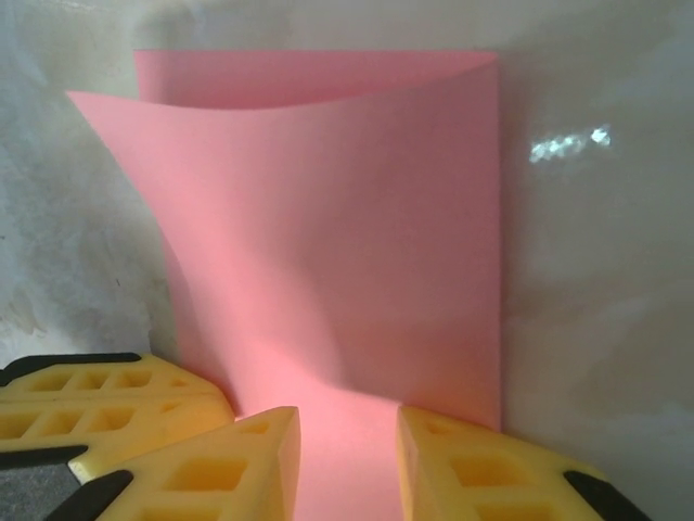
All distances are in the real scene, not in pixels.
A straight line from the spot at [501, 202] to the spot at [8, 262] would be 234 millimetres long.
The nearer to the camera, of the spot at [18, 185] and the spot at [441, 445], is the spot at [441, 445].
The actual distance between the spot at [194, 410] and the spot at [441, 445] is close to 76 millimetres.
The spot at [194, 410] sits 119 millimetres from the camera.
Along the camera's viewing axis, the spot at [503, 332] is 72 millimetres out.
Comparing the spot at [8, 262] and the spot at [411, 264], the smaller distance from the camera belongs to the spot at [411, 264].
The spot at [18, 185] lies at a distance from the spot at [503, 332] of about 187 millimetres.
